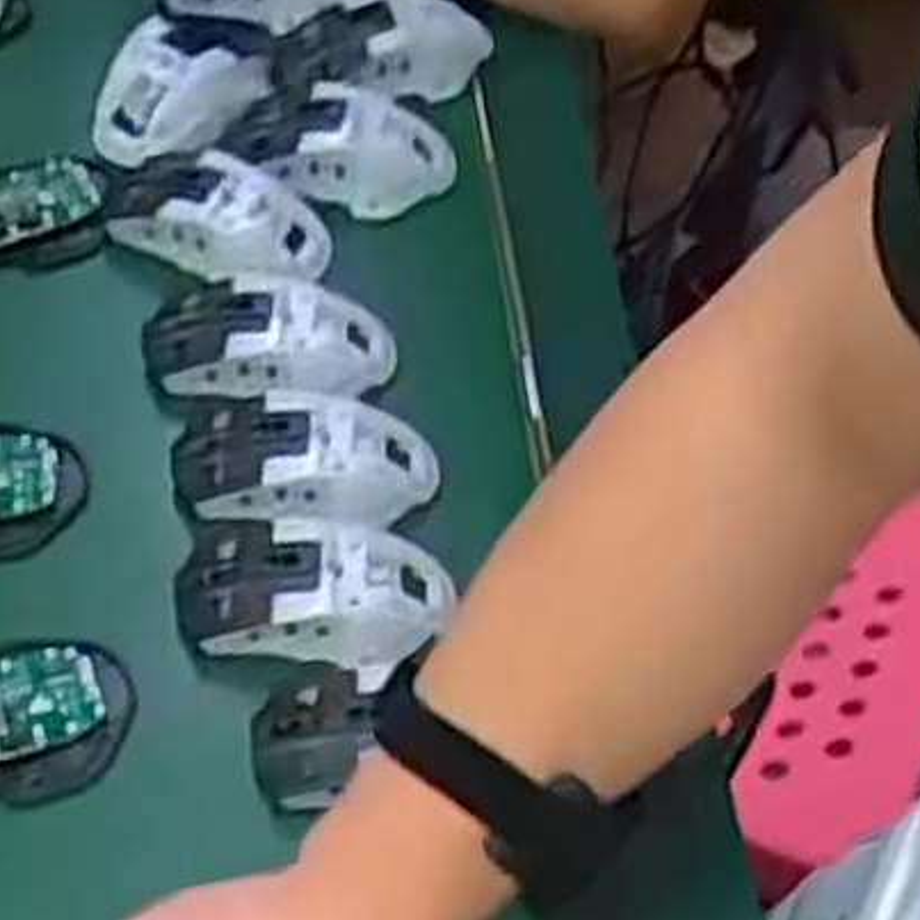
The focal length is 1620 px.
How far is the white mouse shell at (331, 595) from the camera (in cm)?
68.1
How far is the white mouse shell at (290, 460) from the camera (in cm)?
71.0
